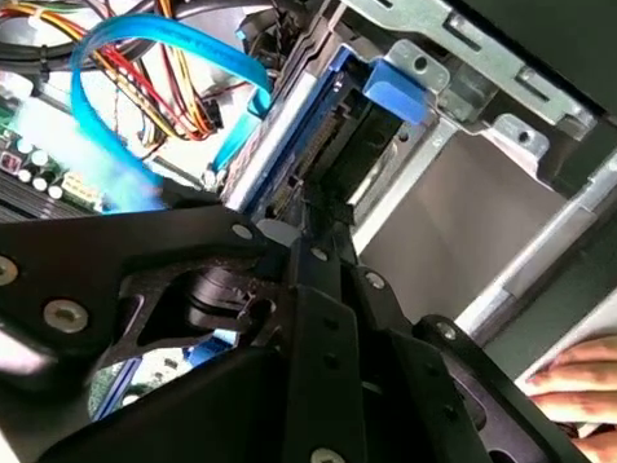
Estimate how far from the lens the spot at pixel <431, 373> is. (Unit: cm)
The camera is separated from the spot at pixel <431, 373> by 9.3 centimeters.
